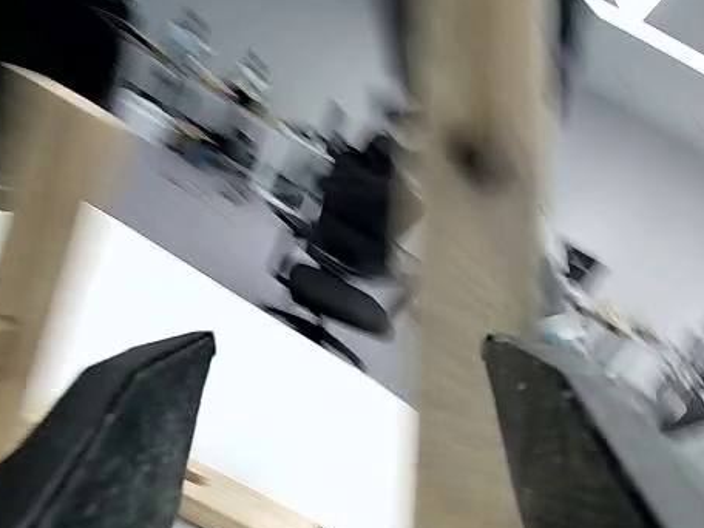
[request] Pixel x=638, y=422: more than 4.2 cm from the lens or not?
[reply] Yes
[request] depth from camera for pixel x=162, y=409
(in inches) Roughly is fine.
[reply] Around 3 in.
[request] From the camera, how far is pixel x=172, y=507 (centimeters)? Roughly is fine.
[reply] That's 8 cm.
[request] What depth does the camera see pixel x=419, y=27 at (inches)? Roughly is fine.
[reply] Pixel x=419, y=27 sits about 6 in away.
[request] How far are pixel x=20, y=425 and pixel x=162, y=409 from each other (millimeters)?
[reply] Looks like 182 mm.
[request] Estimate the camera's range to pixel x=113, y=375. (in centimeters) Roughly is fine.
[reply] Estimated at 7 cm.
